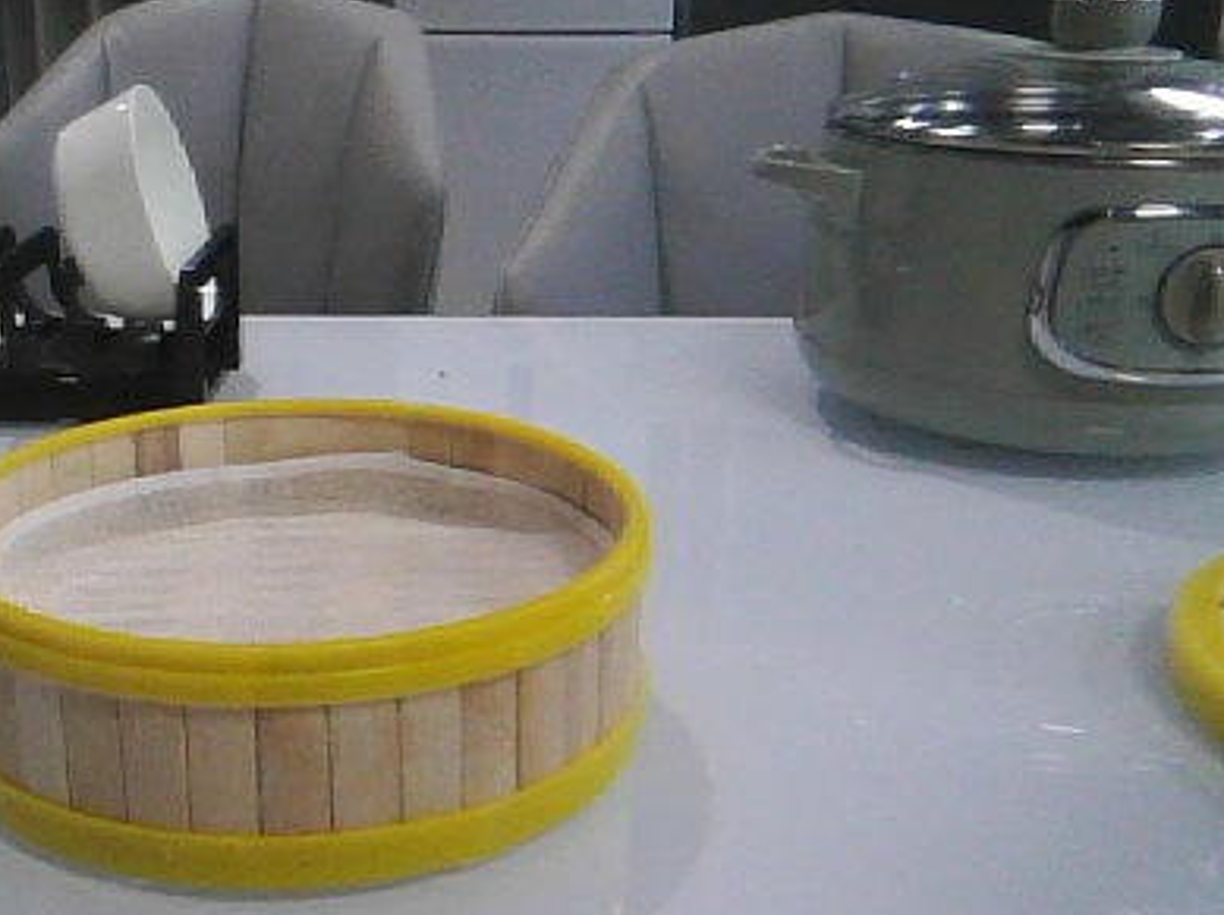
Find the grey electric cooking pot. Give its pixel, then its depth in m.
(1093, 309), 0.636 m
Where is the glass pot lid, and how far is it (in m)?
(1106, 83), 0.698 m
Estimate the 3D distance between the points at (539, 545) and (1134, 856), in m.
0.209
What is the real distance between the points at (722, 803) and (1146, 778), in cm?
12.8
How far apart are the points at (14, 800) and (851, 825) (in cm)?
23.3
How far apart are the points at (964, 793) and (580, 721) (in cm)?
12.1
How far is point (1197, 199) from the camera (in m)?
0.622
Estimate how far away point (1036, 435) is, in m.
0.671
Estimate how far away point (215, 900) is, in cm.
40.1
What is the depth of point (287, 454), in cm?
57.7
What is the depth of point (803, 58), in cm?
111.5
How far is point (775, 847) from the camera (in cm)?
42.6
